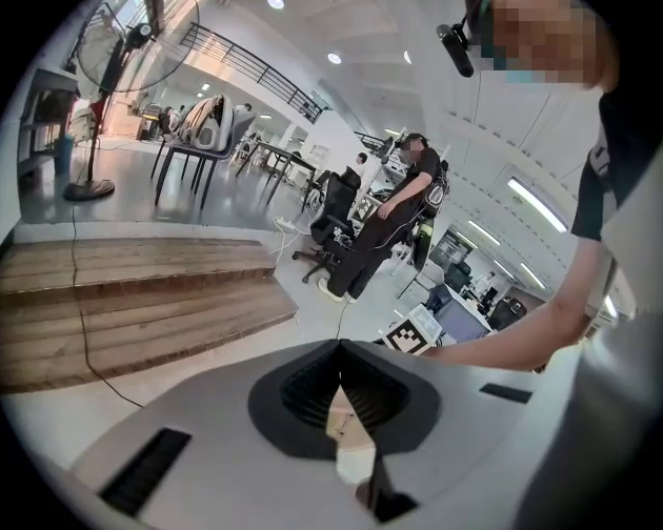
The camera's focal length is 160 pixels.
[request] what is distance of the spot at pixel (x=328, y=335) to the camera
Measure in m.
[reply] approximately 1.116 m
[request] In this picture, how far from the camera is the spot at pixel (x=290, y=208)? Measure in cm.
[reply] approximately 232.2 cm
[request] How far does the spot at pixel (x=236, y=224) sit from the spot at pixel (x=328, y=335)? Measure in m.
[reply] approximately 1.099 m
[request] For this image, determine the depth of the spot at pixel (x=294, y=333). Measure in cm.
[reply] approximately 97.6 cm
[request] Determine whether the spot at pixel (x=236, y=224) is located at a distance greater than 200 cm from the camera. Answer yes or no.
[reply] no
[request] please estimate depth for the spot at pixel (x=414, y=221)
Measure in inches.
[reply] approximately 43.7 in
